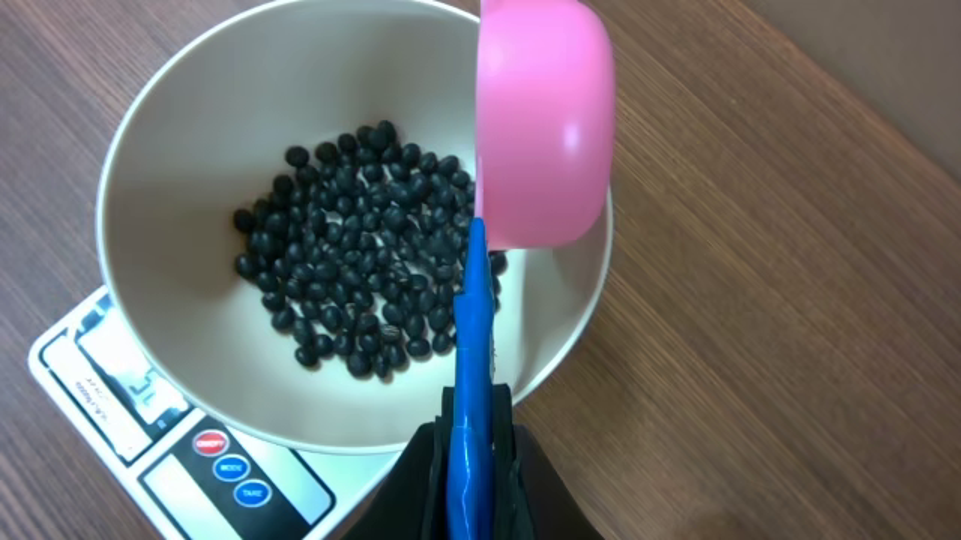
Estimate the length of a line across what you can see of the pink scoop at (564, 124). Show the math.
Real span: about 3.4 cm
Opposite edges: (476, 124), (613, 124)
Apparent span = 613 - 476 = 137 px
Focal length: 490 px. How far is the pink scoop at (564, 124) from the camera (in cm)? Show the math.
Distance from the camera = focal length * real span / apparent span = 490 * 3.4 / 137 = 12.2 cm
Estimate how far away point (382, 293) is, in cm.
21.5
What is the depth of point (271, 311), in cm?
20.8
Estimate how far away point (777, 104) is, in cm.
32.7
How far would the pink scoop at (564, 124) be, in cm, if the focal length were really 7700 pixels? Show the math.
Distance from the camera = focal length * real span / apparent span = 7700 * 3.4 / 137 = 191.1 cm
